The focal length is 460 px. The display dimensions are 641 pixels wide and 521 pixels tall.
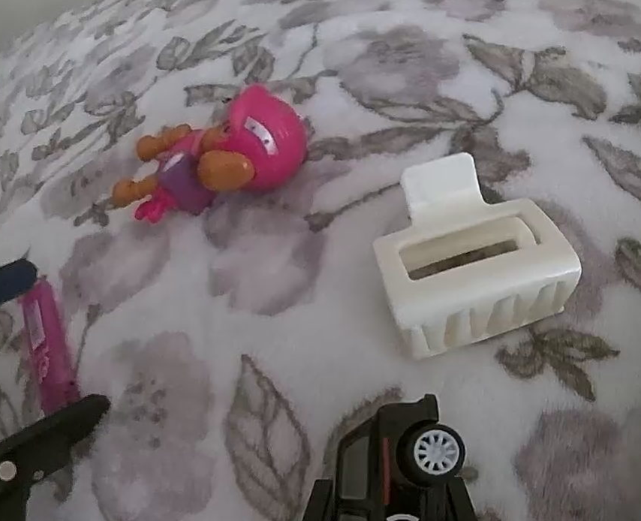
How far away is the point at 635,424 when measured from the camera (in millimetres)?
103

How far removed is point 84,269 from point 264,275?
98 mm

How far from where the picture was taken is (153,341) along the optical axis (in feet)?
0.542

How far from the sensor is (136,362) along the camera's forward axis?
0.162 meters

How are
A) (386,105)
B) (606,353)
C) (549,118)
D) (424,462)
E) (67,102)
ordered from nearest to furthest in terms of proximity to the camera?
(424,462)
(606,353)
(549,118)
(386,105)
(67,102)

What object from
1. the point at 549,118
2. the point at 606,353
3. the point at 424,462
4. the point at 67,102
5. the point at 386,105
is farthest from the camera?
the point at 67,102

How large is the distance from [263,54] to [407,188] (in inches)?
6.29

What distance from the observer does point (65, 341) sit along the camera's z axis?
0.179m

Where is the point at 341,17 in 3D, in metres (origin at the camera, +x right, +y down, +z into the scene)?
(0.007, -0.147, 0.250)

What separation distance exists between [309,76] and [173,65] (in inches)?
4.55

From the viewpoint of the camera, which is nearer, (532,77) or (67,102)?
(532,77)

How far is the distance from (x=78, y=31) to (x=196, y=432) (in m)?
0.493

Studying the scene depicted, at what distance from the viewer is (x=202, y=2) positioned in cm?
33.2

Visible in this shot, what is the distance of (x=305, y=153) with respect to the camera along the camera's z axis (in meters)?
0.191

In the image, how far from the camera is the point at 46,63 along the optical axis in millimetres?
405

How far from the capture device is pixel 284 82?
223 mm

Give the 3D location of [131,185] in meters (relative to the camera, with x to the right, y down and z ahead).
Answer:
(-0.081, -0.036, 0.188)

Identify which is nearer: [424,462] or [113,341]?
[424,462]

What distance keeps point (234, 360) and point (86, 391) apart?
2.73 inches

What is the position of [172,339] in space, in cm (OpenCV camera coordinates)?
(-5.5, 2.7, 16.2)

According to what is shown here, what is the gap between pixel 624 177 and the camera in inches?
5.74

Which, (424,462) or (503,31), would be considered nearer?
(424,462)

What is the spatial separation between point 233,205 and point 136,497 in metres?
0.117
